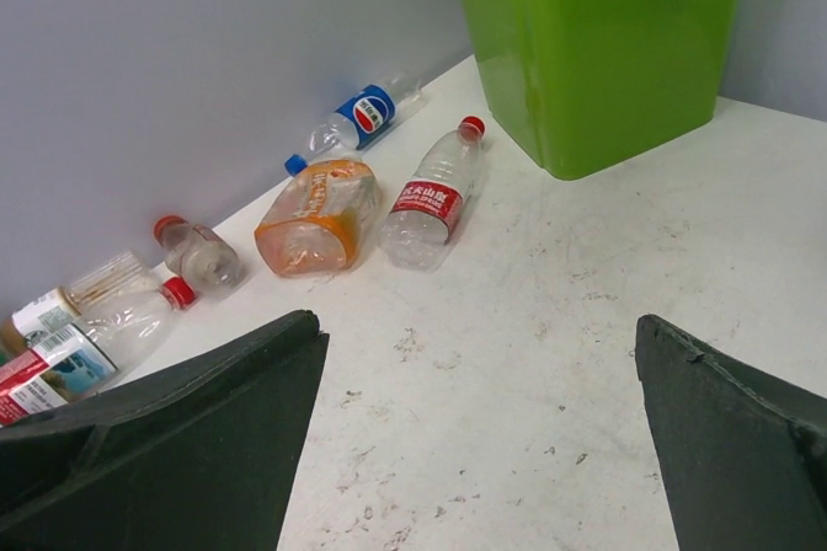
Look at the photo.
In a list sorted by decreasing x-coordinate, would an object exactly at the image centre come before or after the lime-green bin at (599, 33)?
after
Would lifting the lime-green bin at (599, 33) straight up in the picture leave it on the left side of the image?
no
